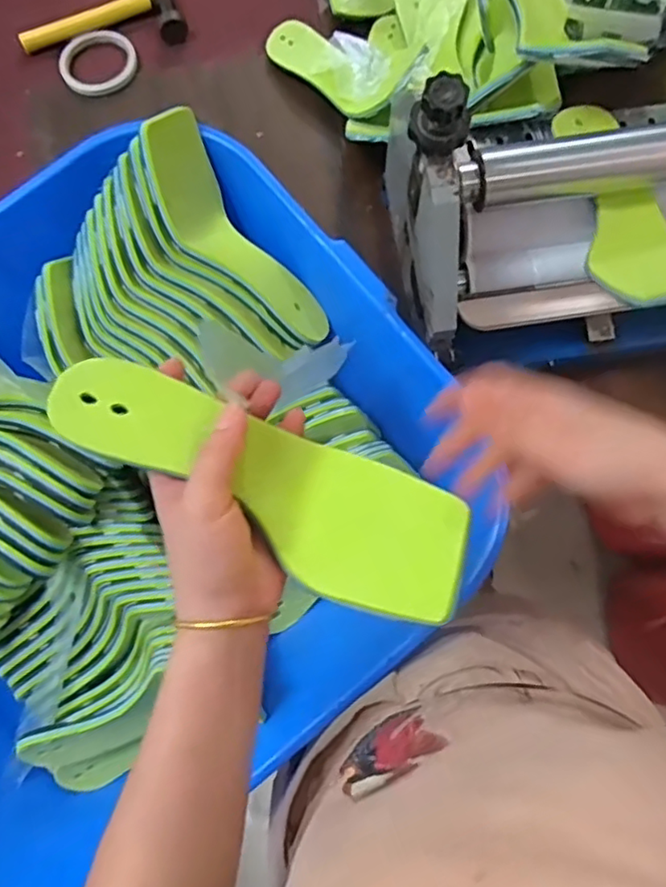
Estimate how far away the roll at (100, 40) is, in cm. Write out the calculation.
Edges: (57, 63), (139, 63)
Physical span ≈ 10.2 cm
Apparent span = 139 - 57 = 82 px
Focal length ≈ 600 px
Distance = focal length * physical span / apparent span = 600 * 10.2 / 82 = 74.6 cm
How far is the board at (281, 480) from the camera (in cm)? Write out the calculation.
Edges: (48, 405), (461, 574)
Physical span ≈ 23.4 cm
Apparent span = sqrt((461 - 48)^2 + (574 - 405)^2) = 446 px
Distance = focal length * physical span / apparent span = 600 * 23.4 / 446 = 31.5 cm
